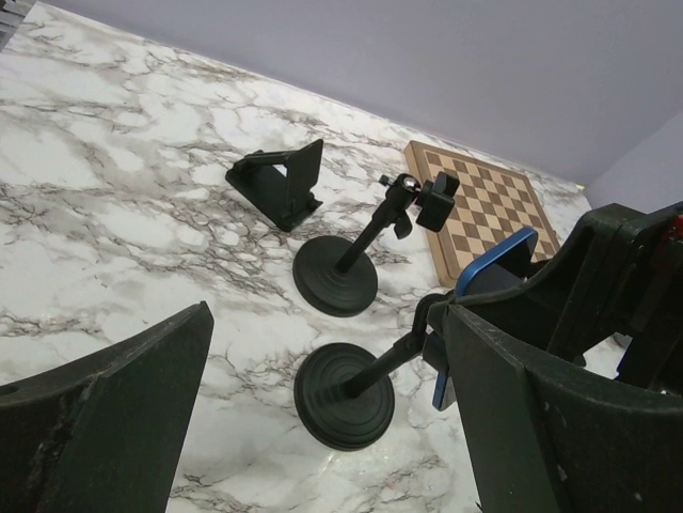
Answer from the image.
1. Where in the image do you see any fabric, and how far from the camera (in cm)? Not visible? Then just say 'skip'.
skip
2. Can you see the phone stand?
yes
